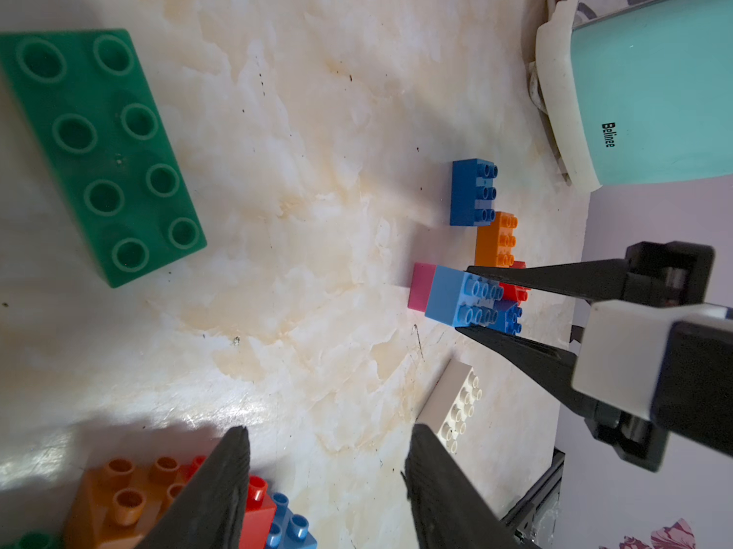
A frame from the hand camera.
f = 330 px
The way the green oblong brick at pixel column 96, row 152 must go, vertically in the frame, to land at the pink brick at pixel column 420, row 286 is down.
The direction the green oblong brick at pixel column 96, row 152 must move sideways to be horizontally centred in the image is right.
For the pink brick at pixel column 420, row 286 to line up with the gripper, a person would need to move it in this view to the left.
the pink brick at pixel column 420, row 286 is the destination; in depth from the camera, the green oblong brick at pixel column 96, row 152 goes farther
